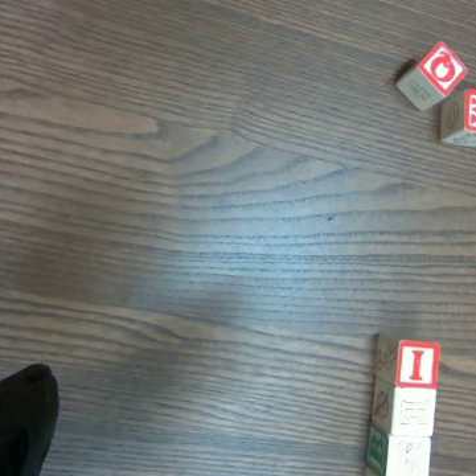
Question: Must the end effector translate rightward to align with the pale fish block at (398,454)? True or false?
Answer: True

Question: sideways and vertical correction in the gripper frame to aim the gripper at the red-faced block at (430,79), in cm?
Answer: The gripper should go 10.6 centimetres to the right and 4.1 centimetres up.

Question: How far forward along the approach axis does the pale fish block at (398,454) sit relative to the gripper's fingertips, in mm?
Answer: Approximately 113 millimetres.

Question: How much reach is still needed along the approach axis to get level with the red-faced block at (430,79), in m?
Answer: It's 0.241 metres.

